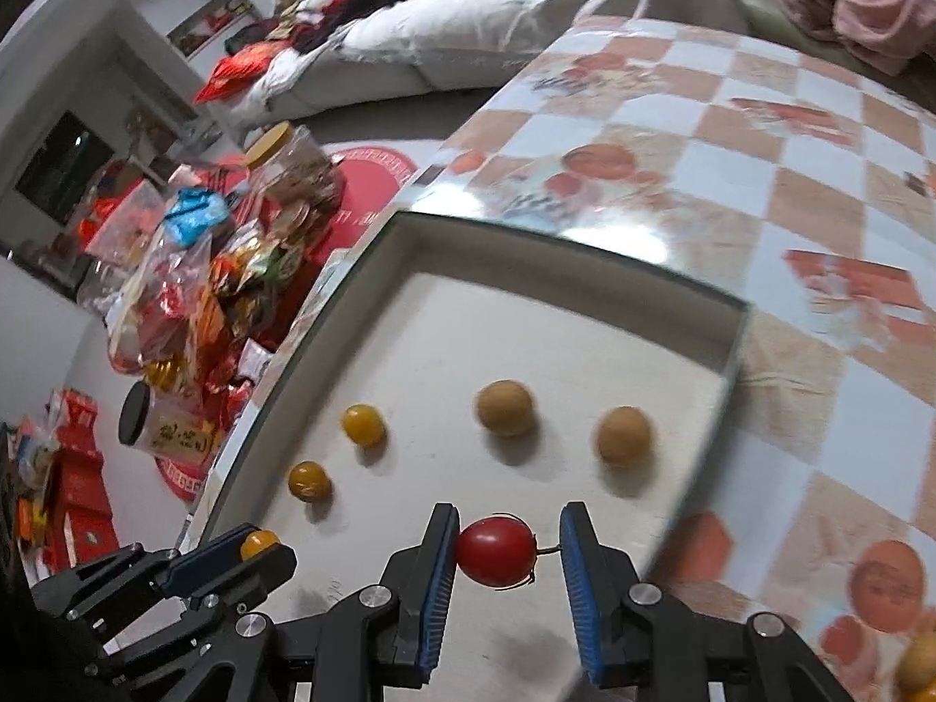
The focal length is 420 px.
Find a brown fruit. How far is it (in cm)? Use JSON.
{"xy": [625, 436], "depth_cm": 16.0}
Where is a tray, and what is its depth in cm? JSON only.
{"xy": [443, 306], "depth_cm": 23.6}
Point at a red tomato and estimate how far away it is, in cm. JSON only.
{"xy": [496, 550], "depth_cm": 11.1}
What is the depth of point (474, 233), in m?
0.218
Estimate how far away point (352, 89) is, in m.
1.234
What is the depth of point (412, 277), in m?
0.253
